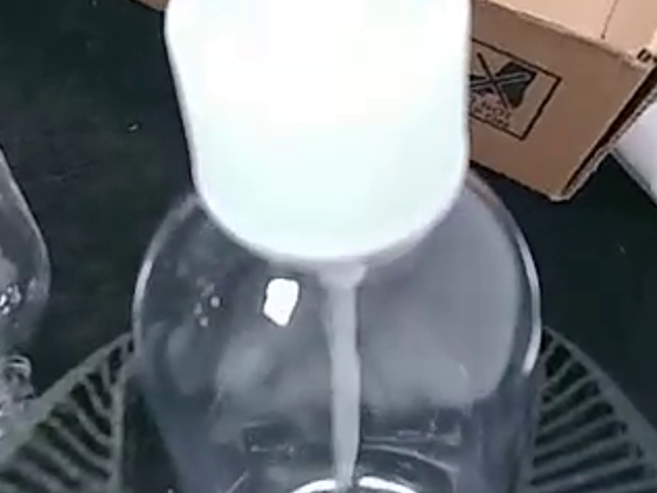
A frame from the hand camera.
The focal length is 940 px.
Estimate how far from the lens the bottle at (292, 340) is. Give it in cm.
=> About 9.9 cm
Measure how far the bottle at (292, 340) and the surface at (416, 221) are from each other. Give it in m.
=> About 0.020 m
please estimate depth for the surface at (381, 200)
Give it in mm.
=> About 84 mm
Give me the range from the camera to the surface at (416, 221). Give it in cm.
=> About 8.9 cm
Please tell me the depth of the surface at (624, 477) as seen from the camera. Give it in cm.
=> About 9.8 cm
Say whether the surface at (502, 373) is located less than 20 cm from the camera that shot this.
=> Yes
